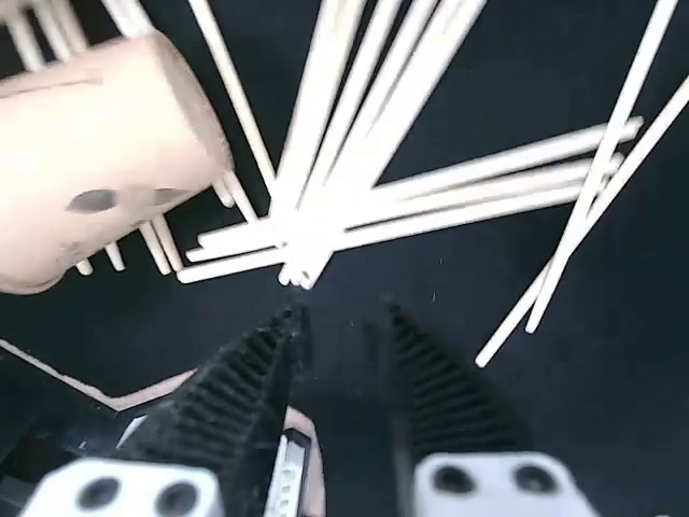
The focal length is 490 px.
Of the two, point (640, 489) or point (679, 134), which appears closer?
point (679, 134)

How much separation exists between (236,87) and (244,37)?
20 millimetres

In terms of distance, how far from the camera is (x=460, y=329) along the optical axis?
0.818 feet

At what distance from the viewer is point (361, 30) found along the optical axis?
0.20 meters

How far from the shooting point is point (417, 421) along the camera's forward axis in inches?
3.64

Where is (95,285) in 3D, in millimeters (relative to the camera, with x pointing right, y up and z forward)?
(-122, -17, 246)

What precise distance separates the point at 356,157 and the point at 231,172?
56 mm

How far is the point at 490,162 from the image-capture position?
0.703 feet

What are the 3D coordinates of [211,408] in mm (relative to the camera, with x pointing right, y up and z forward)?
(-25, -31, 97)

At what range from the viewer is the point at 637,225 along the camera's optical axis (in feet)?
0.74

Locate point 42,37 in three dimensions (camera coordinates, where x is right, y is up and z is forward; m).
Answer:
(-0.122, 0.089, 0.201)

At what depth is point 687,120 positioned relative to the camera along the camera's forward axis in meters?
0.21

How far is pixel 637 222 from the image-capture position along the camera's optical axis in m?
0.22

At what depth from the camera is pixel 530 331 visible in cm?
24.8

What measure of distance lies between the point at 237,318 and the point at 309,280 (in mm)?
44

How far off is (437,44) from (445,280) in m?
0.11

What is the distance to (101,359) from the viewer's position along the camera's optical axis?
263 mm

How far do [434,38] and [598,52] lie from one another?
0.217 ft

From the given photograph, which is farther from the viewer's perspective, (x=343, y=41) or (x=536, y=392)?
(x=536, y=392)

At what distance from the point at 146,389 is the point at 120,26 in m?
0.18

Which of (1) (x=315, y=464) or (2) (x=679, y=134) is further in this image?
(1) (x=315, y=464)
